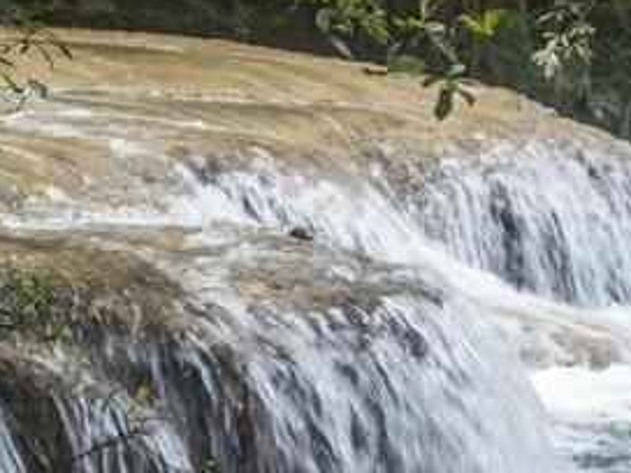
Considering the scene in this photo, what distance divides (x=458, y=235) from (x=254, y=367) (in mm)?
4952

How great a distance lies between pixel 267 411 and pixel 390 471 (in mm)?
640

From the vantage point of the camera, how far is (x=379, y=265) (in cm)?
810

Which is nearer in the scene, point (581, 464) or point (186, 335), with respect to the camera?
point (186, 335)

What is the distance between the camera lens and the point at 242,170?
32.4ft

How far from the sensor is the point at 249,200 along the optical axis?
9711mm

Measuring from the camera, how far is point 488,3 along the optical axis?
18678mm

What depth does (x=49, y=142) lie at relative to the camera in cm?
937

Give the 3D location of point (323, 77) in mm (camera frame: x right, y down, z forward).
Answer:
(56, -1112, 13780)

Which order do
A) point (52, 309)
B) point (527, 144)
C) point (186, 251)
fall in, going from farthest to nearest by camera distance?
point (527, 144), point (186, 251), point (52, 309)

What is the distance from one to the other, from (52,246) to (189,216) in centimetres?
205

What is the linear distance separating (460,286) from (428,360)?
321 cm

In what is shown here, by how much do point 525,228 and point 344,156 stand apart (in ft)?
5.43

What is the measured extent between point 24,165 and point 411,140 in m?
3.52

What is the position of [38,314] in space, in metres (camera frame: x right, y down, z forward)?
(-0.86, 0.24, 6.09)

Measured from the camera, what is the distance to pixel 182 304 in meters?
6.81

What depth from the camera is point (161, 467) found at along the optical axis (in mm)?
6273

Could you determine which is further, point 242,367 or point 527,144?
point 527,144

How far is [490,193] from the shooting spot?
11972 millimetres

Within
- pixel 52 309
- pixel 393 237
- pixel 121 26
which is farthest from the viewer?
pixel 121 26

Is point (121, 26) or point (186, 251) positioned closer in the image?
point (186, 251)

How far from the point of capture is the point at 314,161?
10531mm

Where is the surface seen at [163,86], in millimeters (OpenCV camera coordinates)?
(-958, -945, 12362)
